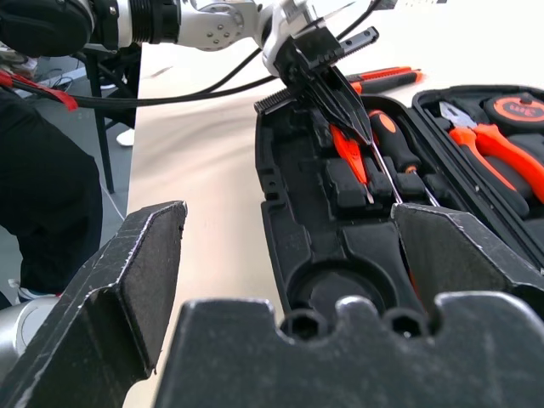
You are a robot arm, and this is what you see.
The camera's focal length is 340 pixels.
shallower of pixel <508, 229> and pixel <296, 104>:
pixel <508, 229>
depth at pixel <79, 31>:
25.7 cm
point-to-point distance pixel <17, 39>–pixel <296, 104>:
22.6 cm
3D distance between pixel <418, 156> and pixel <312, 147>:
8.6 cm
pixel <312, 147> or pixel <405, 179> farther away:
pixel <312, 147>
3D distance between pixel <79, 31> and pixel <508, 229>:
33.5 cm
